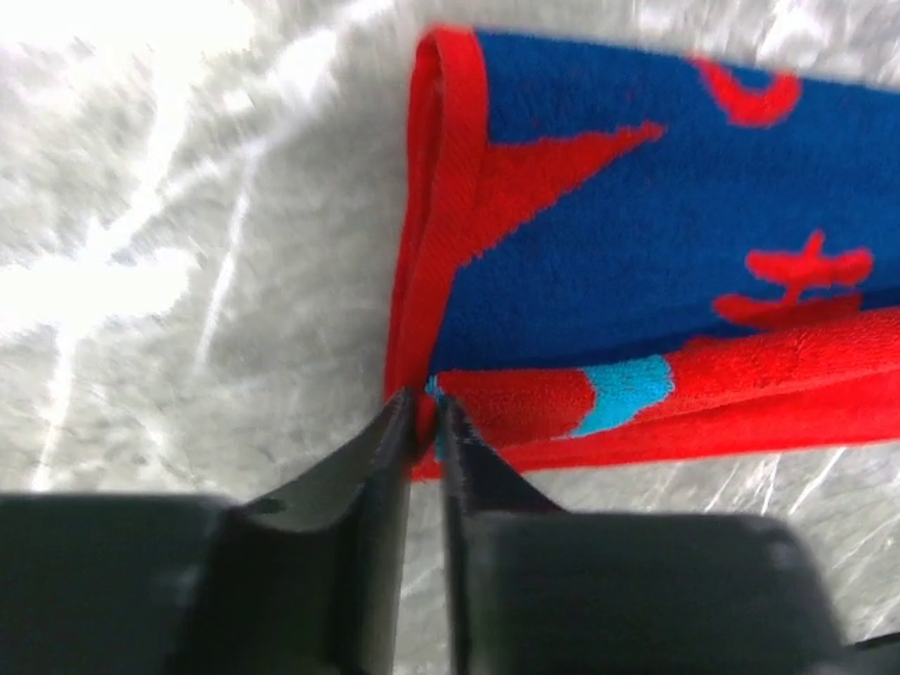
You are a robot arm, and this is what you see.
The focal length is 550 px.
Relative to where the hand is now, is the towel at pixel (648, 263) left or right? right
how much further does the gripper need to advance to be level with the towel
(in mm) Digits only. 39
